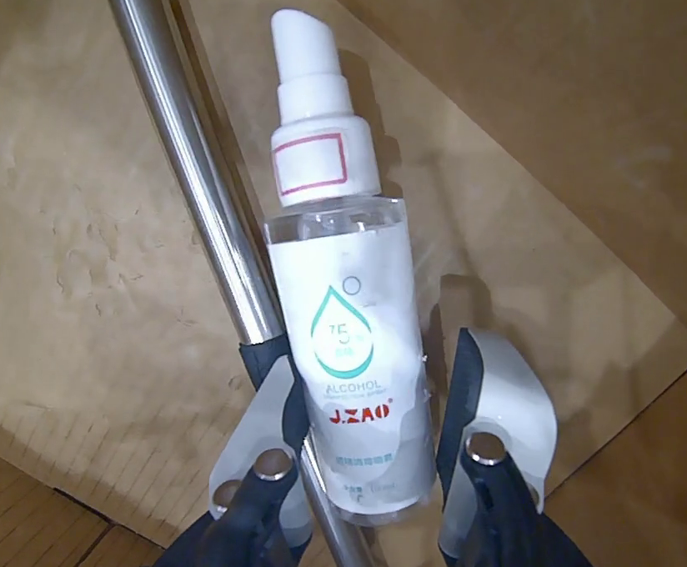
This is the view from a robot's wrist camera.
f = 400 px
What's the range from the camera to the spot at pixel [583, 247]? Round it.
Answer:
13 cm
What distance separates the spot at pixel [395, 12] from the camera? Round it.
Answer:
10 cm
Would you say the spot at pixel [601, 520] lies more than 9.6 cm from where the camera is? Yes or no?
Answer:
Yes
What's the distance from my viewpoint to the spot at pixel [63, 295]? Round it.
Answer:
16 cm
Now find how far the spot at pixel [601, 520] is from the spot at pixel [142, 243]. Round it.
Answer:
19 cm
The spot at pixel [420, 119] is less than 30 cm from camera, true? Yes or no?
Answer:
Yes
